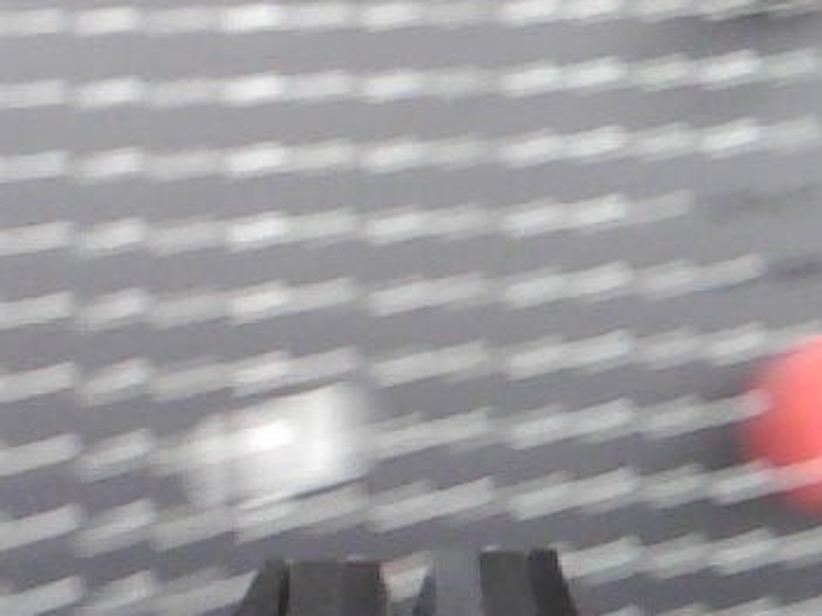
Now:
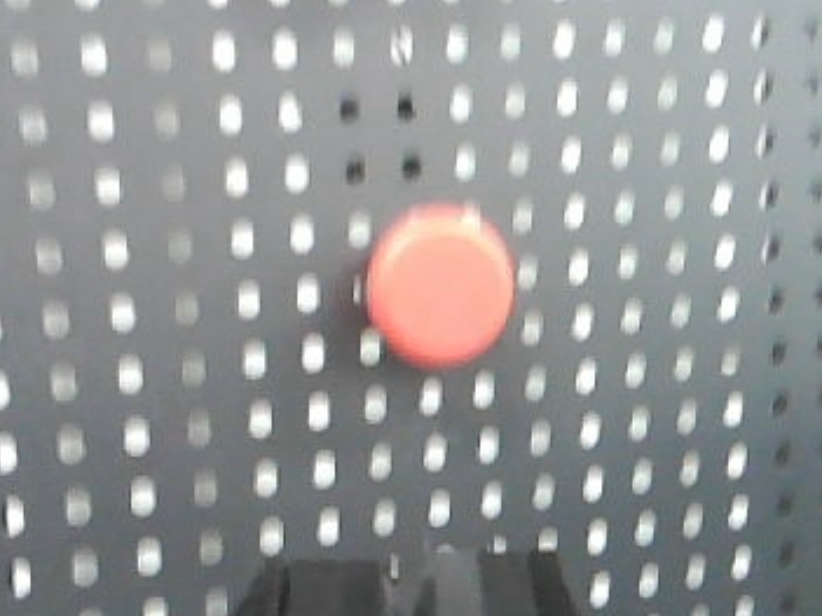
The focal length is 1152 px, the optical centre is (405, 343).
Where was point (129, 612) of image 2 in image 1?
out of view
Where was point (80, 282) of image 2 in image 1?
[437, 390]
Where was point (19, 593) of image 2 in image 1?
out of view
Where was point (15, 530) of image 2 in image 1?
out of view
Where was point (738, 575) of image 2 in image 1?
out of view
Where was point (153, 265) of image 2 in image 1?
[515, 376]
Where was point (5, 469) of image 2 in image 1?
hidden
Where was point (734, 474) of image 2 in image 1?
out of view
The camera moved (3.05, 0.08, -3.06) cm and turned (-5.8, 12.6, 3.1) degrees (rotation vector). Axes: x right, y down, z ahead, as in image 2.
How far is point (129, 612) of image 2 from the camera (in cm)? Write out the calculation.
Same point in image 1: out of view, so can't triangulate
Estimated depth ≈ 29.5 cm
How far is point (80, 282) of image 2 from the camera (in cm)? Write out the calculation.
Same point in image 1: (437, 390)
Lens distortion: small
Corrected for the turn = (437, 390) rotated by (5.8, -12.6, -3.1) degrees = (180, 278)
Parallax in x = 180 - 80 = 100 px
Pixels from centre = 180 - 405 = -225 px
Depth = (focal length × move right - pixels from centre × move ahead) / parallax = (1152 × 3.05 - (-225) × (-3.06)) / 100 = (3513.6 - 688.5) / 100 = 2825.1 / 100 = 28.3 cm
